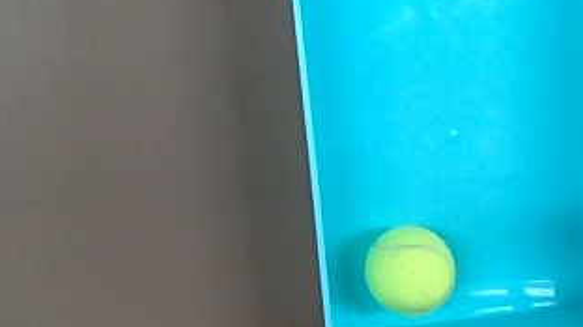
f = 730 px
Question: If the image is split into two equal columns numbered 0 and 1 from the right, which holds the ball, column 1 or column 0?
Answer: column 0

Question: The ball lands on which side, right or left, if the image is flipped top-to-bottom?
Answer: right

